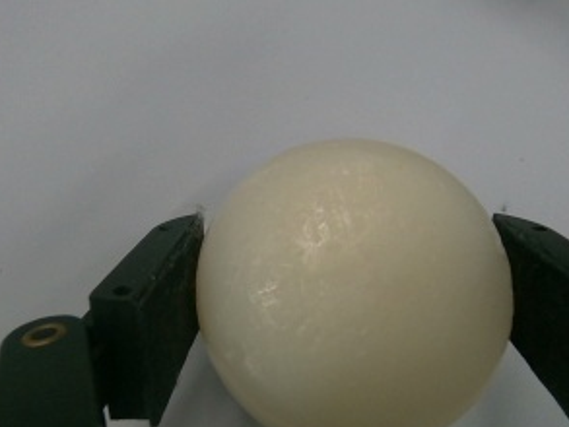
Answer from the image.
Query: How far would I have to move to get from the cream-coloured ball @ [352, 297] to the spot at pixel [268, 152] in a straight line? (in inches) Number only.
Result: 2.9
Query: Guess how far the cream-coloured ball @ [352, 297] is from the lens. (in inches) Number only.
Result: 2.8
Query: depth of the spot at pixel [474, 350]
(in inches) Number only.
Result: 2.8
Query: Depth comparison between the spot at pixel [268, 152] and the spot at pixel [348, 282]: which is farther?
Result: spot at pixel [268, 152]
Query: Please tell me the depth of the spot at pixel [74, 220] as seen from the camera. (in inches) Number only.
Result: 4.9
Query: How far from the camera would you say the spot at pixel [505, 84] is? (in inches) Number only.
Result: 5.6
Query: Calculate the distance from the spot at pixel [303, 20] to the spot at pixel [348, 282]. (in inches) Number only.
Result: 4.6
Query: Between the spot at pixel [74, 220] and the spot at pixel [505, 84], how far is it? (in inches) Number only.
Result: 5.8
